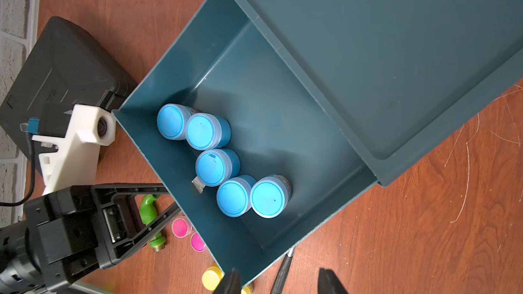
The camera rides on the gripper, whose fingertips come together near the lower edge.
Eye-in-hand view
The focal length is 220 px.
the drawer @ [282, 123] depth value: 9.5 inches
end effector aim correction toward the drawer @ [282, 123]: 0.0 inches right, 0.6 inches up
